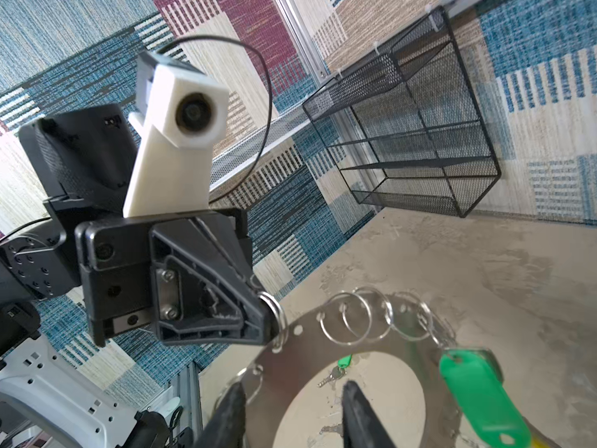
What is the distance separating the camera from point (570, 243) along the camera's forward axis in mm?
443

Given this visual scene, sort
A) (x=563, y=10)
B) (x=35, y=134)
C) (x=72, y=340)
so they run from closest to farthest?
(x=35, y=134), (x=563, y=10), (x=72, y=340)

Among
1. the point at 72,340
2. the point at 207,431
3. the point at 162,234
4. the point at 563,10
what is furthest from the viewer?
the point at 72,340

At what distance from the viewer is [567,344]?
340 mm

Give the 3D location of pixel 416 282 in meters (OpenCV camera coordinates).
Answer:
(0.233, 0.110, 0.552)

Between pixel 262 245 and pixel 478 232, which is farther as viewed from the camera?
pixel 262 245

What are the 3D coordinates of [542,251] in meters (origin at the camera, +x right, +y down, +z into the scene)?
(0.397, 0.043, 0.457)

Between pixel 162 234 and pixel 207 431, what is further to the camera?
pixel 162 234

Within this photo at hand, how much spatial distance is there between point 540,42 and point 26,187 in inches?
37.85

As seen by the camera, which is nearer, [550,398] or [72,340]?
[550,398]

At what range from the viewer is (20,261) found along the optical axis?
0.713 ft

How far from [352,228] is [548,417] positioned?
659mm

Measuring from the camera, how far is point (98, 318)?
0.475 feet

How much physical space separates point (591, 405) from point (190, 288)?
1.351ft

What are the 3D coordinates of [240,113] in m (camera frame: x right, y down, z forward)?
(-0.153, -0.272, 0.735)

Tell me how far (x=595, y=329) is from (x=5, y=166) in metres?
1.03

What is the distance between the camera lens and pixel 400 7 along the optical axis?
509mm

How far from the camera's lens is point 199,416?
1.913ft

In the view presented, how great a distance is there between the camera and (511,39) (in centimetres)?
42.1

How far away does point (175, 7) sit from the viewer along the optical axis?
2.142 ft

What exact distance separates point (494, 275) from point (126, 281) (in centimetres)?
53.5

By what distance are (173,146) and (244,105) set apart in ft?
2.11

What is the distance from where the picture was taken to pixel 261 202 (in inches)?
31.29
